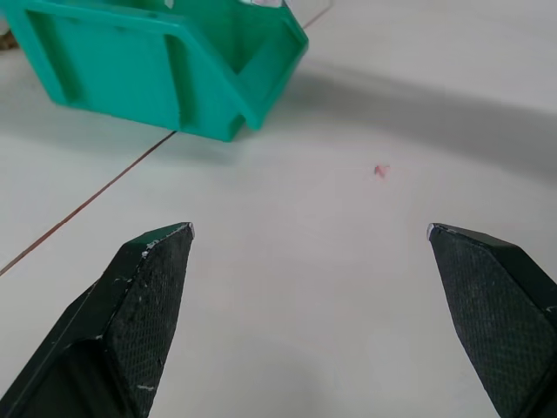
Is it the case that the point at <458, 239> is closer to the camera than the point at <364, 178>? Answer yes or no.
Yes
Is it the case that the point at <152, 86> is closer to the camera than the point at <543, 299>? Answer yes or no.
No
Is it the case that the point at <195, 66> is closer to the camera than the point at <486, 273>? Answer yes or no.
No
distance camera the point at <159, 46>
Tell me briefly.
I'd estimate 18.3 cm.
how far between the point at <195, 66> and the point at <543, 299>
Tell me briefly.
Approximately 18.5 cm.
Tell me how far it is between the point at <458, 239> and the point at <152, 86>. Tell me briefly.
19.2 cm
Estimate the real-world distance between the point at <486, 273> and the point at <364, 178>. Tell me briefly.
Around 14.7 cm, point to point.
